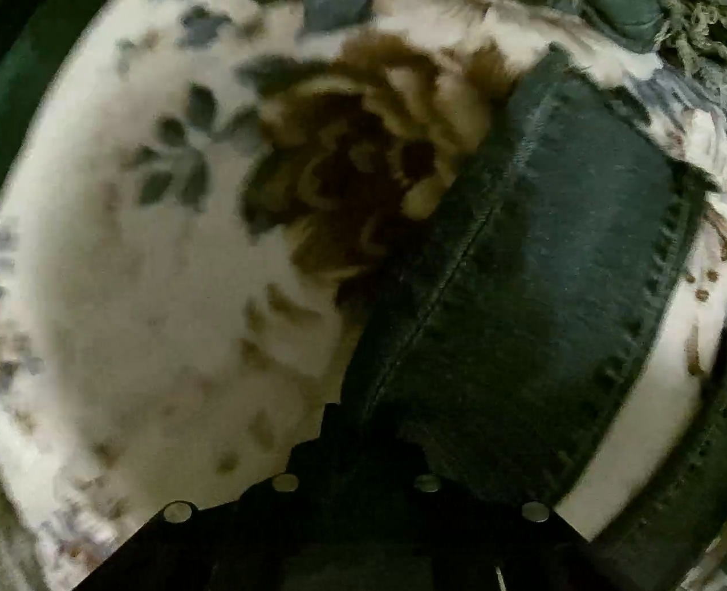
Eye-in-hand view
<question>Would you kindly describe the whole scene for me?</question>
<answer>A dark, denim-like cloth with stitched edges lies across a pale, floral-patterned fabric surface, which has a large brown and tan flower and dark leaves. At the bottom edge is a dark gripper with several small round, light-coloured spots on it. The lighting is rather dim, and some greenish, textured material shows in the top right corner.</answer>
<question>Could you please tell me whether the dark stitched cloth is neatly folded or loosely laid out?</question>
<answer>Loosely laid out</answer>
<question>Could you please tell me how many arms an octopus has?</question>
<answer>An octopus has eight arms.</answer>
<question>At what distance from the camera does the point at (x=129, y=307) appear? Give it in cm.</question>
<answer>11.9</answer>
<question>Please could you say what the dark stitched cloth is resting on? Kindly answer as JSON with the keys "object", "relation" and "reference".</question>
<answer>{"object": "dark stitched cloth", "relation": "on", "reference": "floral-patterned fabric surface"}</answer>
